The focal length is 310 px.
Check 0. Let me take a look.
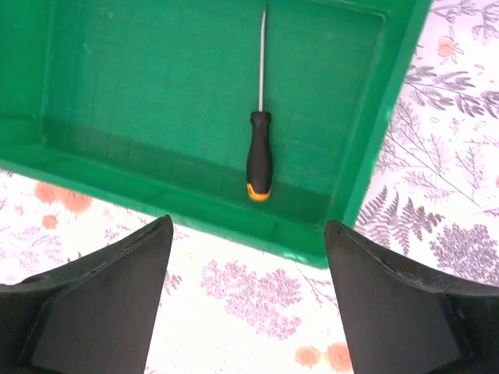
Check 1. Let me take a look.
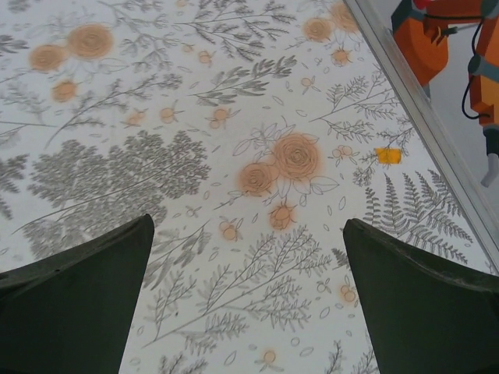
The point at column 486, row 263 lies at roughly 26.4 centimeters from the camera.
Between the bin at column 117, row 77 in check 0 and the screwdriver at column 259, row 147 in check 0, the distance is 17.4 centimeters.
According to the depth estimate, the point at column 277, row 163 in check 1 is 26.8 centimeters from the camera.
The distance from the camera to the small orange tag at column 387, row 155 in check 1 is 28.1 centimeters.
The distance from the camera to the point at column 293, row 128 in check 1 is 27.9 centimeters.
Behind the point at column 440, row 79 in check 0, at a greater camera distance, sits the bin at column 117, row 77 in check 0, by 5.2 centimeters.
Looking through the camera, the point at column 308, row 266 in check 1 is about 24.8 centimeters away.
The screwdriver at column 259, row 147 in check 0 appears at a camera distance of 29.5 centimeters.
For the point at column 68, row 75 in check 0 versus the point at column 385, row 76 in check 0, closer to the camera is the point at column 385, row 76 in check 0.
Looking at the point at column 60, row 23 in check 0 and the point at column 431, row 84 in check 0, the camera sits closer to the point at column 431, row 84 in check 0.
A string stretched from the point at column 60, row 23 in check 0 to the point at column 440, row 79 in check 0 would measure 38.9 centimeters.
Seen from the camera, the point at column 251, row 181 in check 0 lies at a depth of 29.8 centimeters.
